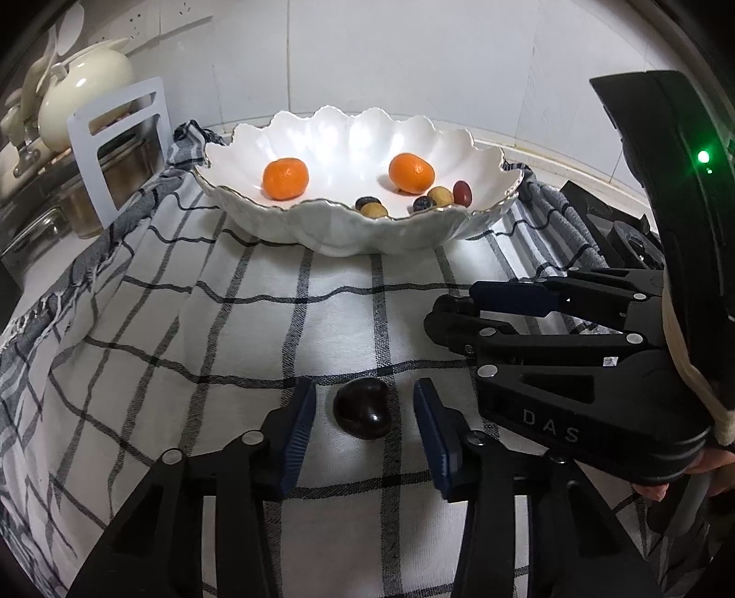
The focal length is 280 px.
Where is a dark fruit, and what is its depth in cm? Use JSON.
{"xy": [361, 401], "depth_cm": 11.9}
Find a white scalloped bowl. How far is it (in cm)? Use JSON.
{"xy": [345, 152], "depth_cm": 30.7}
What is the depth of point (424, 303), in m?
0.184
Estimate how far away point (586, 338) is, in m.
0.075
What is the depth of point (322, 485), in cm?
11.1
